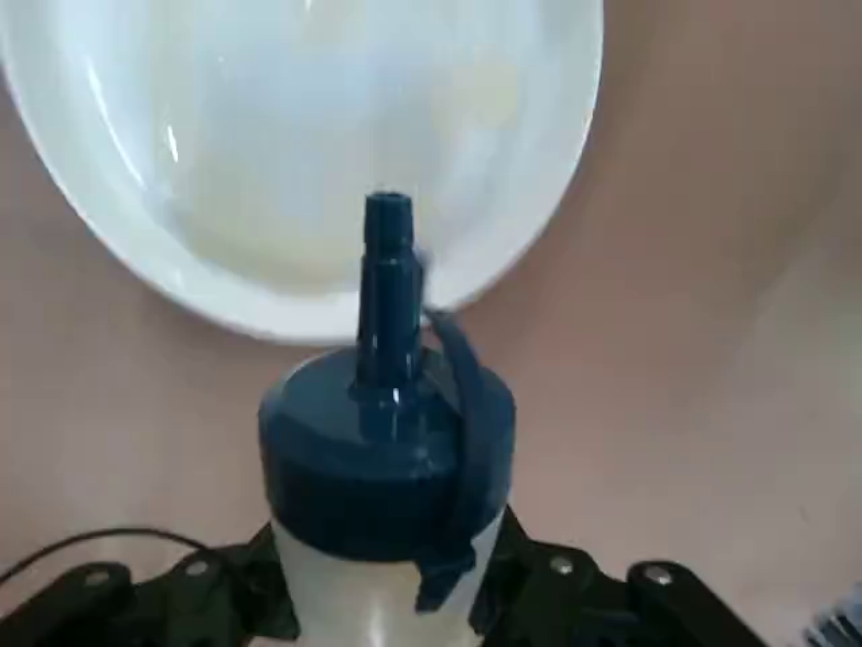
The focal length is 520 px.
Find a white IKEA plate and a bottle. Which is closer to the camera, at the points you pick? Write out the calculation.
White IKEA plate: pixel (217, 135), depth ~ 17.5 cm
Bottle: pixel (387, 434), depth ~ 8.8 cm
Compare the depths: 8.8 < 17.5
Closer: bottle
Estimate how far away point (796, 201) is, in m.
0.29
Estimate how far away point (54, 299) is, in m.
0.19
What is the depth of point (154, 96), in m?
0.16
